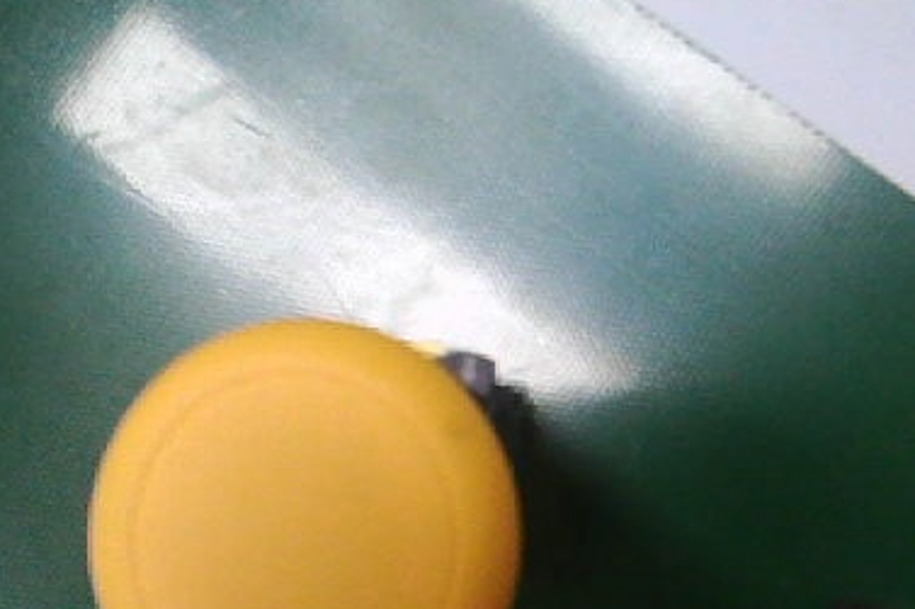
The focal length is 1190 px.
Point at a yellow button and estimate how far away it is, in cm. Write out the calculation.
Location: (307, 537)
Opposite edges: (88, 541), (523, 541)
Apparent span = 523 − 88 = 435 px
Physical span ≈ 4.0 cm
Distance = focal length × physical span ÷ apparent span = 1190 × 4.0 ÷ 435 = 10.9 cm
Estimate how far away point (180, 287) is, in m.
0.181
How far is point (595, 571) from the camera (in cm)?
17.2
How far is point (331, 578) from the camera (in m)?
0.105
